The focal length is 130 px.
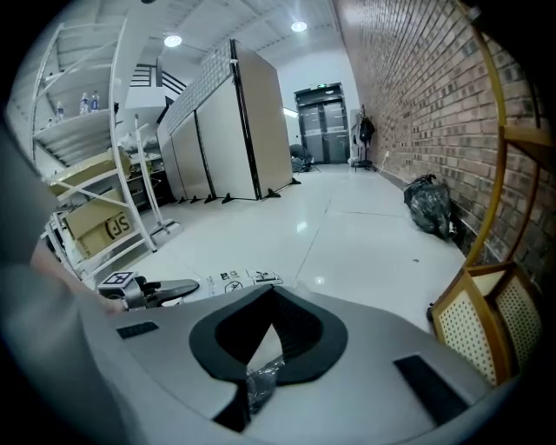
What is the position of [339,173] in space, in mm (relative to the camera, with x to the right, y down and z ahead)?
(1319, -955, 2426)

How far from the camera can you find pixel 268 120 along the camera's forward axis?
1.250 metres

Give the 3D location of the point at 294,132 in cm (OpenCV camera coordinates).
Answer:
(82.0, -349.8, 462.5)

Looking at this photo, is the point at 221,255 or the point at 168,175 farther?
the point at 168,175

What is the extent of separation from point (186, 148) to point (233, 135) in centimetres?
113.7

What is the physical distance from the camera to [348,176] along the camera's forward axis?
2047mm

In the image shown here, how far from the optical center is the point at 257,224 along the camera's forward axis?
2.813 feet

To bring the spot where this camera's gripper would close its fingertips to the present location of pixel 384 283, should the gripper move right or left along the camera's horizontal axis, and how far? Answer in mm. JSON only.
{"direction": "right", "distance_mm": 362}

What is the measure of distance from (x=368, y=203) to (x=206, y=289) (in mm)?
1127

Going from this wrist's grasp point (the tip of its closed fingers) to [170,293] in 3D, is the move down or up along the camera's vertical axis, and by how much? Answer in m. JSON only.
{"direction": "down", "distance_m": 0.073}

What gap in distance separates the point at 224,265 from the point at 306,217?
564 millimetres

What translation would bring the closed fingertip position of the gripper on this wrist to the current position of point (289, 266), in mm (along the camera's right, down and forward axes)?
(66, 124, 380)

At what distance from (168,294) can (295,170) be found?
3.613 metres

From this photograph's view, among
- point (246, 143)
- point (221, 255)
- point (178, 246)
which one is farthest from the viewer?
point (246, 143)

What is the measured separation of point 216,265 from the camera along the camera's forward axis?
21.32 inches

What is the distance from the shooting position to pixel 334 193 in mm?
1239

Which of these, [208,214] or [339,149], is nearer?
[208,214]

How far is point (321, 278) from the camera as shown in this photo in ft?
1.343

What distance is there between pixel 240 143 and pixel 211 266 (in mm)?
1098

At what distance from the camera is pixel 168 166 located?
221.1 cm

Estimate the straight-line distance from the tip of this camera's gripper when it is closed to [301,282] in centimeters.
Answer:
35.3

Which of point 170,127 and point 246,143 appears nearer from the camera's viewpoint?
point 246,143

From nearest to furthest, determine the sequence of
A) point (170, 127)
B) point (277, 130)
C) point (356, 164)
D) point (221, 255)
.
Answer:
point (221, 255), point (277, 130), point (170, 127), point (356, 164)

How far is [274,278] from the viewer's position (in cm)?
28.3

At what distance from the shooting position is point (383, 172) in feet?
5.680

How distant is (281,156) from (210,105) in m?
1.043

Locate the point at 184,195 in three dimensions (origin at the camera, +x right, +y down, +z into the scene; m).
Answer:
(-1.762, -0.495, 2.264)
